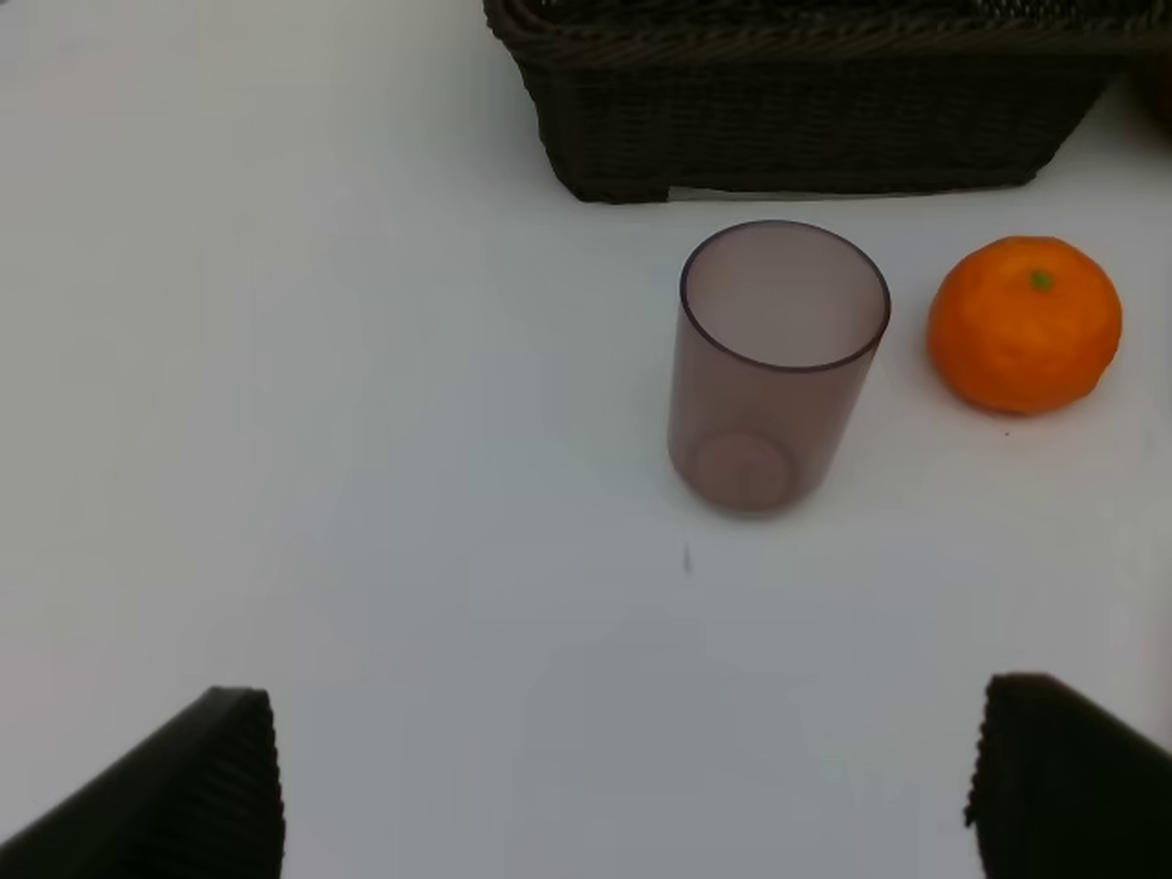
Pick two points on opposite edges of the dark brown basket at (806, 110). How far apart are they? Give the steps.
Real span ≈ 24.0 cm
Edge pixels: (533, 102), (1094, 102)
Span in the image = 1094 - 533 = 561 px
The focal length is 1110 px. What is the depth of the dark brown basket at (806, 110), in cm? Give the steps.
Depth = focal length × real span / span in the image = 1110 × 24.0 / 561 = 47.5 cm
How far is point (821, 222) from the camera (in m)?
0.52
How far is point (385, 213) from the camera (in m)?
0.53
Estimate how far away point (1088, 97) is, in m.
0.48
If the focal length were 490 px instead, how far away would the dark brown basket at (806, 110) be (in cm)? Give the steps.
Depth = focal length × real span / span in the image = 490 × 24.0 / 561 = 21.0 cm
